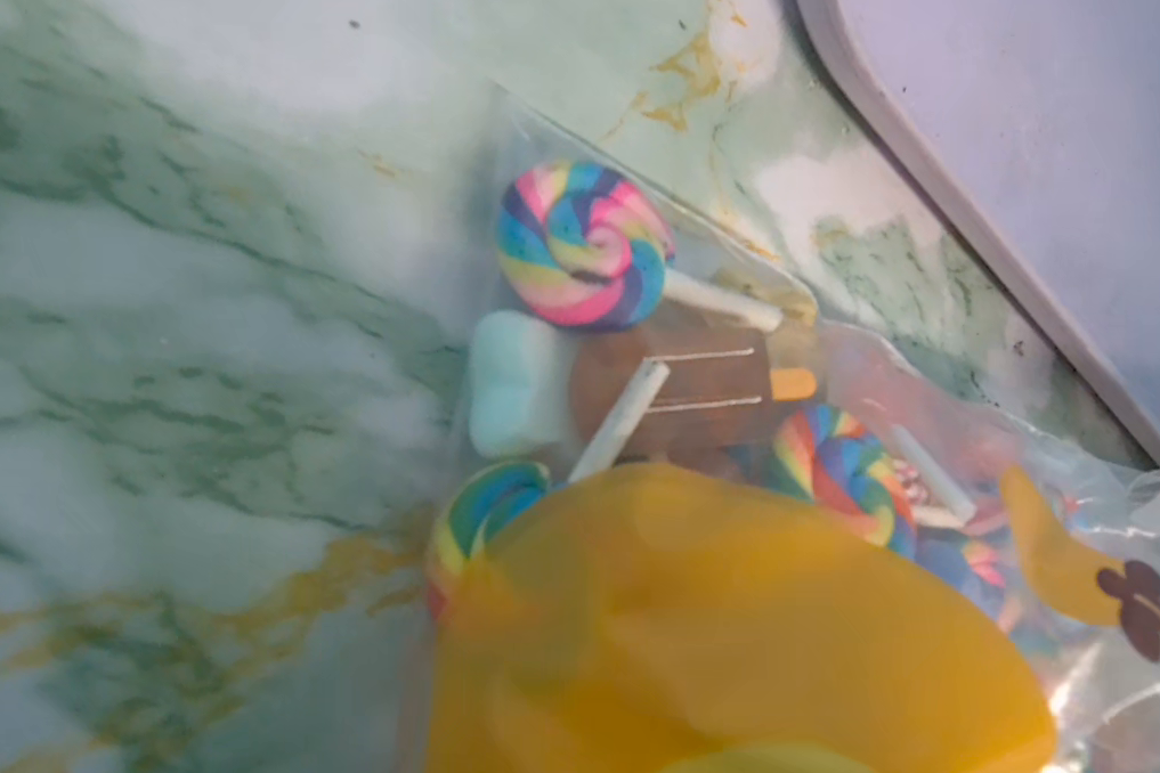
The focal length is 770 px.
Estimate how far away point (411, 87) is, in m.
0.104
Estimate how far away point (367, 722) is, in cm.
10.8
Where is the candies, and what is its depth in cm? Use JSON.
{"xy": [580, 239], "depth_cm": 10.8}
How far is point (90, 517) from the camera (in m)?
0.089
